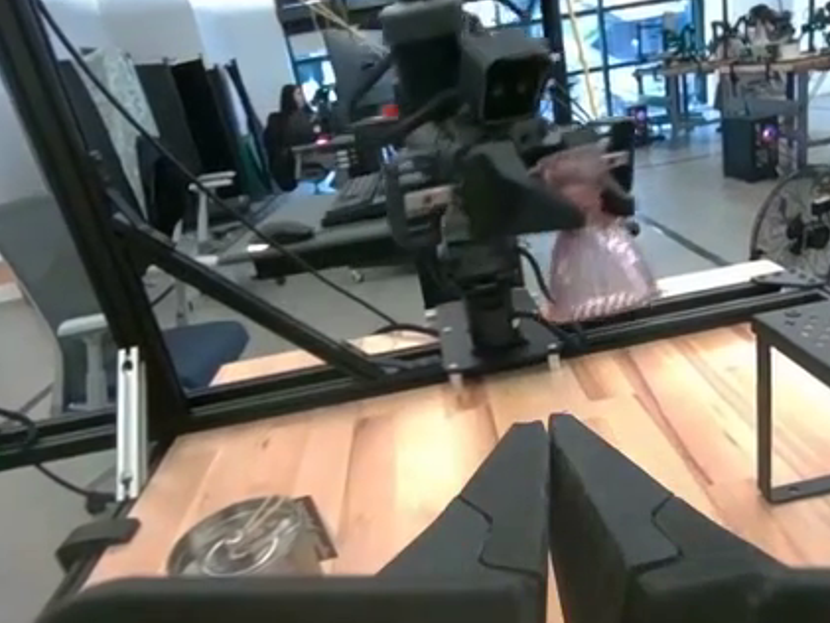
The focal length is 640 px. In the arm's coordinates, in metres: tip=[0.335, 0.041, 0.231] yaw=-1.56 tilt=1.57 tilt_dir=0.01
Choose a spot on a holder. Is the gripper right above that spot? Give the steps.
Holder: pixel (596, 263)
Going straight down, the gripper lands: below the picture
Error right in the picture ~ 0.044 m
Error up in the picture ~ 0.255 m
Picture right, in the arm's axes = (cos(yaw), sin(yaw)) = (cos(-1.56), sin(-1.56)) = (0.011, -1.000)
Picture up, in the arm's axes = (-sin(yaw), cos(yaw)) = (1.000, 0.011)
Move = error right * picture right + error up * picture up = 0.044 * (0.011, -1.000) + 0.255 * (1.000, 0.011) = (0.255, -0.041) m
Target = tip + move = (0.335, 0.041) + (0.255, -0.041) = (0.590, 0.000) m
Distance to move = sqrt(0.255**2 + (-0.041)**2) = 0.258 m
Lined up (within 0.02 m)? 0.258 >= 0.02, so no
